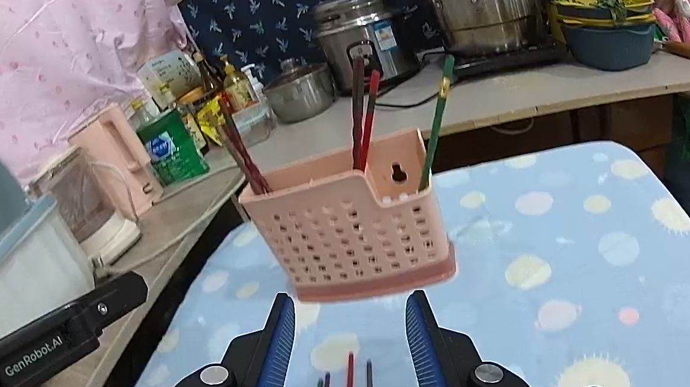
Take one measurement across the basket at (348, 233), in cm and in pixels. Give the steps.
Physical size ≈ 15.8 cm
Edge pixels: (326, 154), (367, 296)
Apparent size = √((367 − 326)² + (296 − 154)²) = 148 px
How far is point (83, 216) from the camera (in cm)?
68.1
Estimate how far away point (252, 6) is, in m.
1.083
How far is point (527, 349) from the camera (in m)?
0.267
